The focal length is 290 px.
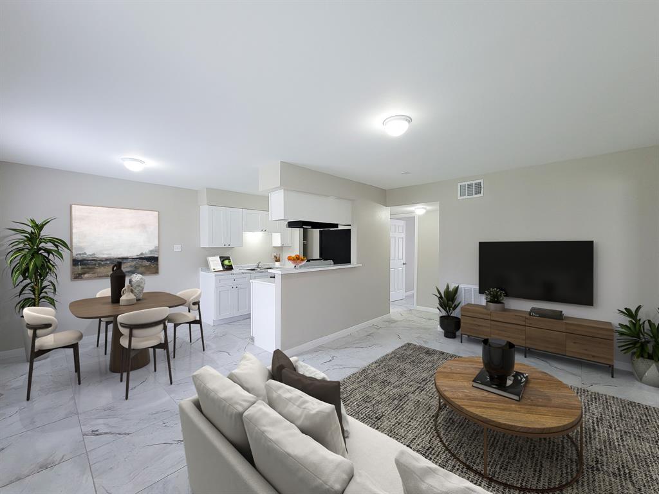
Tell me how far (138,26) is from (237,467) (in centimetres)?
208

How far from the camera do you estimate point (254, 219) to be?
623 cm

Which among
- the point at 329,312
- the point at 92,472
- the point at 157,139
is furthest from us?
the point at 329,312

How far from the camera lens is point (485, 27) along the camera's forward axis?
143 centimetres

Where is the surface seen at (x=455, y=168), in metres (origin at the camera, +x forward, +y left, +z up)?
(4.08, -1.80, 1.12)

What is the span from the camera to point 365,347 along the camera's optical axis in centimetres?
411

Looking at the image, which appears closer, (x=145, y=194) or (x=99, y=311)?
(x=99, y=311)

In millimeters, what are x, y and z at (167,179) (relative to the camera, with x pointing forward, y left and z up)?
(4801, 2720, 1130)

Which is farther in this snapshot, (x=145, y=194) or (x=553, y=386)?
(x=145, y=194)

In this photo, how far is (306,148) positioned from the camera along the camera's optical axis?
3217 millimetres

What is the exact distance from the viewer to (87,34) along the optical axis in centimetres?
148

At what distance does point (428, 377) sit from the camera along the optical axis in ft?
10.3

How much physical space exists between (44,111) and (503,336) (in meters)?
5.46

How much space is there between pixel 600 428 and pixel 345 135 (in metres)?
3.29

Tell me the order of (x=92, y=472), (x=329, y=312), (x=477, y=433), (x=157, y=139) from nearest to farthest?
1. (x=92, y=472)
2. (x=477, y=433)
3. (x=157, y=139)
4. (x=329, y=312)

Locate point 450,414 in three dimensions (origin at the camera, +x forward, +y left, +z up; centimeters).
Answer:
(246, -104, -144)

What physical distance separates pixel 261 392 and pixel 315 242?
5.56 metres

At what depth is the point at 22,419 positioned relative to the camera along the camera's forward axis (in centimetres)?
240

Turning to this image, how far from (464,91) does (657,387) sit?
3.64m

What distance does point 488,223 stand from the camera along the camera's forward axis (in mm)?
4383

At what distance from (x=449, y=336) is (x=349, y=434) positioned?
136 inches

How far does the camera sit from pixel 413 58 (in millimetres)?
1674

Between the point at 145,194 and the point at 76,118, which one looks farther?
the point at 145,194
